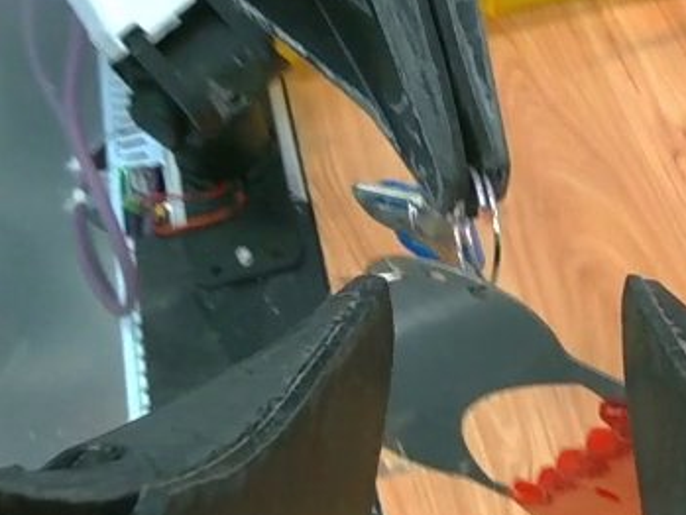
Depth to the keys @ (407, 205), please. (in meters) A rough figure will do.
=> 0.17
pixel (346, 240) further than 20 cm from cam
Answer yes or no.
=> Yes
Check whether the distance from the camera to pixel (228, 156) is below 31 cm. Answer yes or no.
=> No
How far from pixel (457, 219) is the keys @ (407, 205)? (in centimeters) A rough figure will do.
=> 2
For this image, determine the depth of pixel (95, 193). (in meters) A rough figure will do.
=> 0.62
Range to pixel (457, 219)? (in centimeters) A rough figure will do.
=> 15
